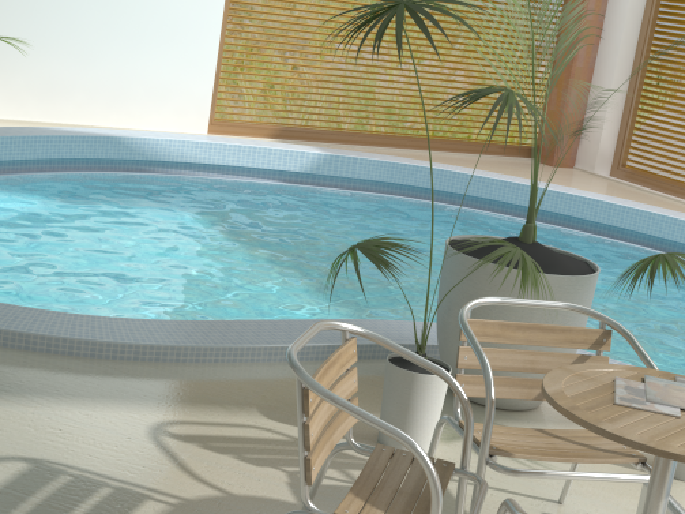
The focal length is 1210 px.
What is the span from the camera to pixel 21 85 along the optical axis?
10723mm

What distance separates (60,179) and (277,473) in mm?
6235

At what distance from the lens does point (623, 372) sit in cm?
351

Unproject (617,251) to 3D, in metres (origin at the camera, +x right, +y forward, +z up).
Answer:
(2.35, 10.62, 0.05)

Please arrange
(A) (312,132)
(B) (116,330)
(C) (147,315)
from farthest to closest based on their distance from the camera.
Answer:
1. (A) (312,132)
2. (C) (147,315)
3. (B) (116,330)

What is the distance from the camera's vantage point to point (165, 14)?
11199 mm

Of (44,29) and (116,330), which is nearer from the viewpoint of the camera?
(116,330)

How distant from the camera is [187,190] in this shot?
10289 mm

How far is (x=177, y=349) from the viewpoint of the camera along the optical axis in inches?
202

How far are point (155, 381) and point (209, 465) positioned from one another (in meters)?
0.81

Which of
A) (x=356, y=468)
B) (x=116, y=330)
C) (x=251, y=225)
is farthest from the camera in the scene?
(x=251, y=225)

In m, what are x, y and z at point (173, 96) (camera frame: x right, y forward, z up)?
(-1.62, 11.46, 1.54)

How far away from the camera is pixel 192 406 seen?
467 cm

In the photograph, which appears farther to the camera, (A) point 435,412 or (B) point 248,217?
(B) point 248,217

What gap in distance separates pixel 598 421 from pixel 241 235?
606 centimetres

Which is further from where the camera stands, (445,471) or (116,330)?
(116,330)

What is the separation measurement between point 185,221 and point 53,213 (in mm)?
1010

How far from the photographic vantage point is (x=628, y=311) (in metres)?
8.52

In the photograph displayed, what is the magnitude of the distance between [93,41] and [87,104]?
0.58 metres

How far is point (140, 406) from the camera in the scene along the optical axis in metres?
4.58

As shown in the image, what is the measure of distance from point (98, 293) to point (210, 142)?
4.26 metres

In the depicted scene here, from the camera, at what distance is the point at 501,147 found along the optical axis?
13.7 meters

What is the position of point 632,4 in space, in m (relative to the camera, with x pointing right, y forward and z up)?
(3.04, 12.97, 2.65)
